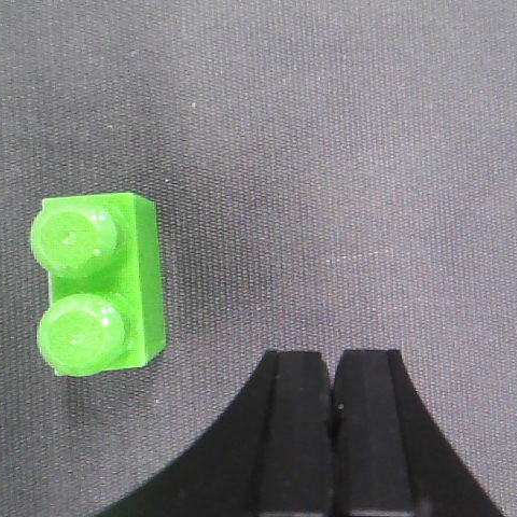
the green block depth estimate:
17.4cm.
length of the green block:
5.8cm.
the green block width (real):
4.2cm.
